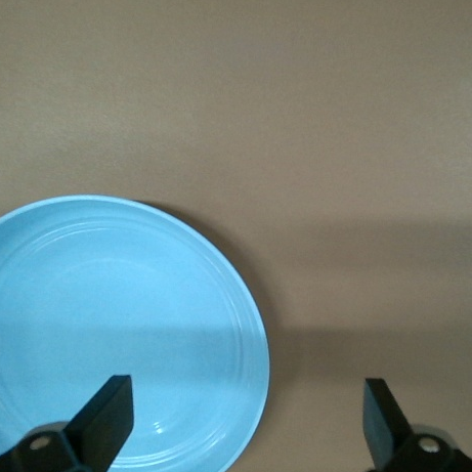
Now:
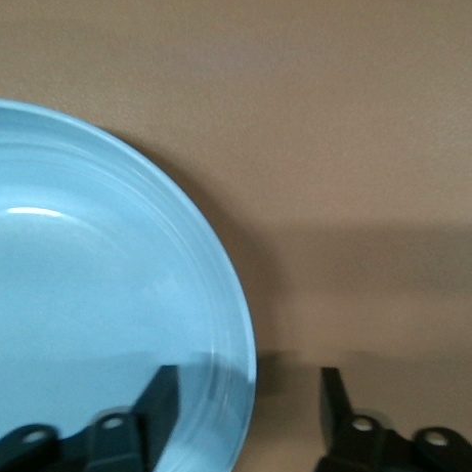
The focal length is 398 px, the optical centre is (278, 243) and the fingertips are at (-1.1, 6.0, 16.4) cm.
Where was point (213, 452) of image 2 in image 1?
[253, 392]
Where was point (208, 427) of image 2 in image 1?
[248, 375]
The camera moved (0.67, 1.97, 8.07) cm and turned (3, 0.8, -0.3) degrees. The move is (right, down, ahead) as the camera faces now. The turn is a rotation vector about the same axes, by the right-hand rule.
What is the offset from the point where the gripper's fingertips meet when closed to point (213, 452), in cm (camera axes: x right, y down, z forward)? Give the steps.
In image 1: (253, 392)
Lens distortion: small
Without the rotation = (253, 392) rotated by (-3, -0.8, 0.3) degrees = (246, 416)
Disparity in y = 416 − 452 = -36 px
Pixels from centre = 416 − 243 = 173 px
Depth = (focal length × move down − pixels from centre × move ahead) ÷ disparity = (398 × 1.97 − 173 × 8.07) ÷ (-36) = (784.06 − 1396.11) ÷ (-36) = -612.05 ÷ (-36) = 17.0 cm
Right of the camera = (x − centre x) × depth ÷ focal length = (213 − 278) × 17.0 ÷ 398 = -2.8 cm
Down from the camera = (y − centre y) × depth ÷ focal length = (452 − 243) × 17.0 ÷ 398 = 8.9 cm
Offset = (right, down, depth) − fingertips = (-2.8, 8.9, 17.0) − (-1.1, 6.0, 16.4) = (-1.7, 2.9, 0.6) cm
Would closing now pinch that exact spot? no
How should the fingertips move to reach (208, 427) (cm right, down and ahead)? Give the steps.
In image 1: (248, 375)
Lens distortion: small
Without the rotation = (248, 375) rotated by (-3, -0.8, 0.3) degrees = (241, 399)
Disparity in x = 241 − 208 = 33 px
Pixels from centre = 241 − 278 = -37 px
Depth = (focal length × move right − pixels from centre × move ahead) ÷ disparity = (398 × 0.67 − (-37) × 8.07) ÷ 33 = (266.66 − (-298.59)) ÷ 33 = 565.25 ÷ 33 = 17.1 cm
Right of the camera = (x − centre x) × depth ÷ focal length = (208 − 278) × 17.1 ÷ 398 = -3.0 cm
Down from the camera = (y − centre y) × depth ÷ focal length = (427 − 243) × 17.1 ÷ 398 = 7.9 cm
Offset = (right, down, depth) − fingertips = (-3.0, 7.9, 17.1) − (-1.1, 6.0, 16.4) = (-1.9, 1.9, 0.7) cm
Would closing now pinch that exact spot? no
